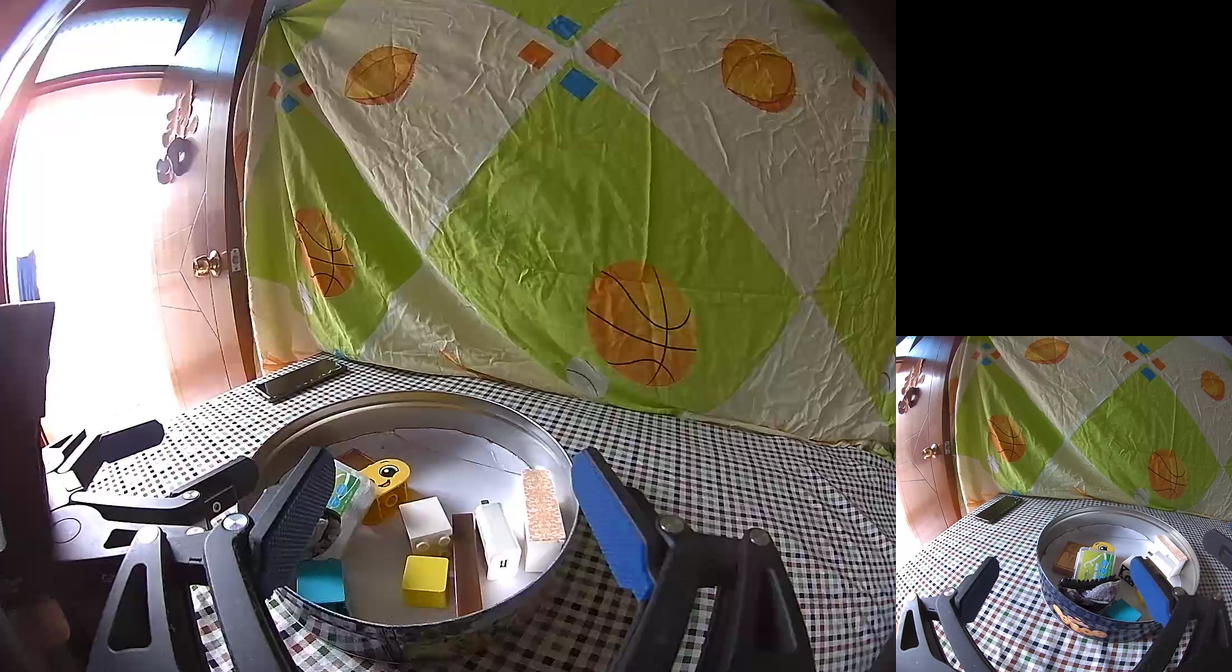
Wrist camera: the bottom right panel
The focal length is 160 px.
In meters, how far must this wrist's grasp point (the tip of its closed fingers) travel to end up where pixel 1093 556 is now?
0.09

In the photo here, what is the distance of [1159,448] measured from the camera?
1.245 ft

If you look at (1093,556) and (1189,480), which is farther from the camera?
(1189,480)

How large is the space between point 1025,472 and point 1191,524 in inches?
22.63

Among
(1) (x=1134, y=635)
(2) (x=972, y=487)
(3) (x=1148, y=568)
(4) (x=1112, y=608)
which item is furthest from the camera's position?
(2) (x=972, y=487)

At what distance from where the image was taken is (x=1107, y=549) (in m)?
0.25

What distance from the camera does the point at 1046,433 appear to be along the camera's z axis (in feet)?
1.47

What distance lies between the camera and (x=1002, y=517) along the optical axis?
1.350 feet

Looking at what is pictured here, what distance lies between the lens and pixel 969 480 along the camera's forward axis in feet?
1.75

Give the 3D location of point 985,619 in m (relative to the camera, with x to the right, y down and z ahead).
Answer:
(-0.109, 0.157, 0.155)

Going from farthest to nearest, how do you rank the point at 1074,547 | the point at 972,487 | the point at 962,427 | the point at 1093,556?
the point at 972,487
the point at 962,427
the point at 1074,547
the point at 1093,556

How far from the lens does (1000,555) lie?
11.03 inches

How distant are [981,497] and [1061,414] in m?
0.44

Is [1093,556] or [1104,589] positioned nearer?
[1104,589]

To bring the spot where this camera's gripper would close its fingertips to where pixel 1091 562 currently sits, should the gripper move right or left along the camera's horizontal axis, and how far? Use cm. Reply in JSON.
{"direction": "right", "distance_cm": 3.7}

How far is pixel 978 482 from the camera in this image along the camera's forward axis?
1.839 ft

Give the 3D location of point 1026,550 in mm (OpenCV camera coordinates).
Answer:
(-76, 92, 300)

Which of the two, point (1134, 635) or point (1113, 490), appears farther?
point (1113, 490)

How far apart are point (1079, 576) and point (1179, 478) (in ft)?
1.45

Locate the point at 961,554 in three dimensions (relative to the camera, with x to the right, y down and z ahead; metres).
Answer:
(-0.215, 0.103, 0.268)

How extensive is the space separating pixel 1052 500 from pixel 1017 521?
0.16m

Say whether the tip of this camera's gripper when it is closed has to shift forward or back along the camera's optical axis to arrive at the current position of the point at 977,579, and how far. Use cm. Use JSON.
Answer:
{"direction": "back", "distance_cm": 5.4}

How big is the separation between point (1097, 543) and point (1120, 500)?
282mm

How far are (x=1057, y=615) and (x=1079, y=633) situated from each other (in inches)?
1.50

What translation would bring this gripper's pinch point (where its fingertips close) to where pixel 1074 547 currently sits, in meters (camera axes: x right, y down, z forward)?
(0.020, 0.036, 0.151)

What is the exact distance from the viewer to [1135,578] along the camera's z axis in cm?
9.4

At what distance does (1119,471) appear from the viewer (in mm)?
448
